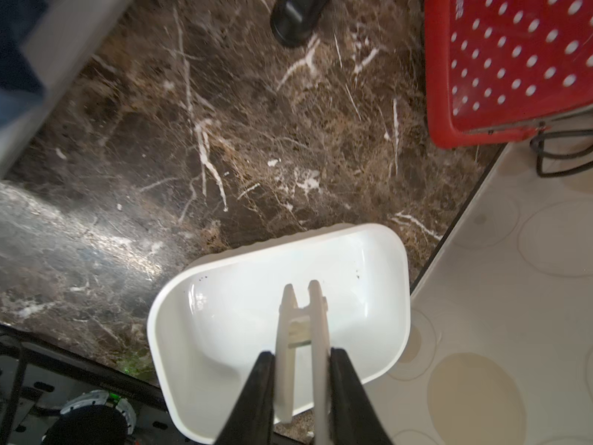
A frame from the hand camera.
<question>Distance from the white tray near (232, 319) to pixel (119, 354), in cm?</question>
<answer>11.2</answer>
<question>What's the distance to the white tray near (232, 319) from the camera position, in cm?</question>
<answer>28.0</answer>
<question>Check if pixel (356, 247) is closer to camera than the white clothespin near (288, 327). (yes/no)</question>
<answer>no</answer>
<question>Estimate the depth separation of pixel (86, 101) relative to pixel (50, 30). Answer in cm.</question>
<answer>9.2</answer>
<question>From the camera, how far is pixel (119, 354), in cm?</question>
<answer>25.4</answer>
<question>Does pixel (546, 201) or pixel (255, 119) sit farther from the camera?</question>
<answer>pixel (546, 201)</answer>
